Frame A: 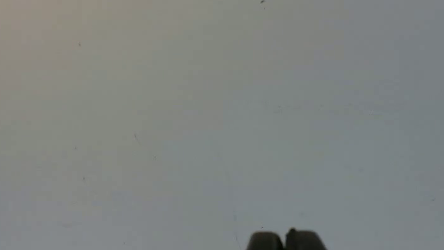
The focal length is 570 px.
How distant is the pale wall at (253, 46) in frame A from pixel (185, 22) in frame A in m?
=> 0.073
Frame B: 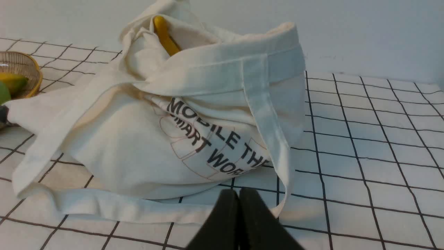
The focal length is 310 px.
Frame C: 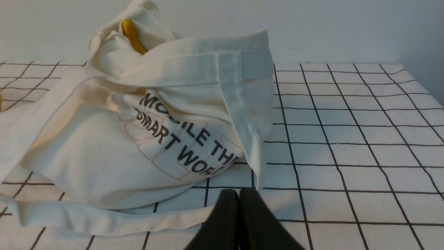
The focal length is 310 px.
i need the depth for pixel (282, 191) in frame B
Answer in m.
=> 0.315
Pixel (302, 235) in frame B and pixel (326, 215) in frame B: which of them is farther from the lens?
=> pixel (326, 215) in frame B
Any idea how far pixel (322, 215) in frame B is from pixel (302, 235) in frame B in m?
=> 0.237
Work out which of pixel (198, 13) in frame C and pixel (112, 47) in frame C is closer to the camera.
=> pixel (112, 47) in frame C
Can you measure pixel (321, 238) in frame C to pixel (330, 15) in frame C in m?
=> 0.457
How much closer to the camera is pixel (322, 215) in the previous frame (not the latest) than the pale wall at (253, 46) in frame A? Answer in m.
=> 0.265
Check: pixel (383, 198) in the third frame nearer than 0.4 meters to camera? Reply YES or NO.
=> YES.
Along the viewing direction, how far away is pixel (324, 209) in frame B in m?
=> 0.302
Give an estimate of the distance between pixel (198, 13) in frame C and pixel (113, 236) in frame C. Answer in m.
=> 0.341
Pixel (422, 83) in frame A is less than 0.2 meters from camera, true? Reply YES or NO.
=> NO.
